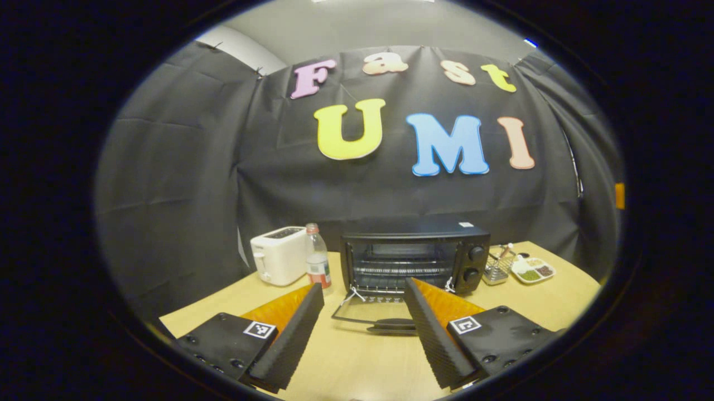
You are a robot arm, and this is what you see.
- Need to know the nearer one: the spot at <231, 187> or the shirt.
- I can't see the shirt here.
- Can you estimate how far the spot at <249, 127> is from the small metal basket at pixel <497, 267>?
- Approx. 141.8 cm.
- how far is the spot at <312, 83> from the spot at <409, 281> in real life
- Approx. 121.2 cm.
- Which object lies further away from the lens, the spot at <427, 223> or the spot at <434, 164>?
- The spot at <434, 164>.
